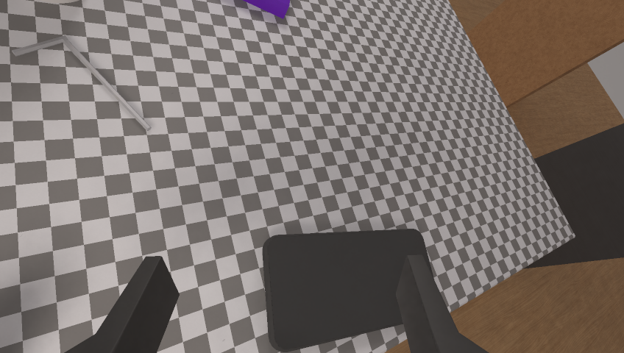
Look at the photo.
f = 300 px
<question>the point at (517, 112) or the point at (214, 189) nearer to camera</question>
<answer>point at (214, 189)</answer>
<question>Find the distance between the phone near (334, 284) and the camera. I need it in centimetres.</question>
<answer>21.3</answer>
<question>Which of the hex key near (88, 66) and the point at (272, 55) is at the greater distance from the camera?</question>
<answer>point at (272, 55)</answer>
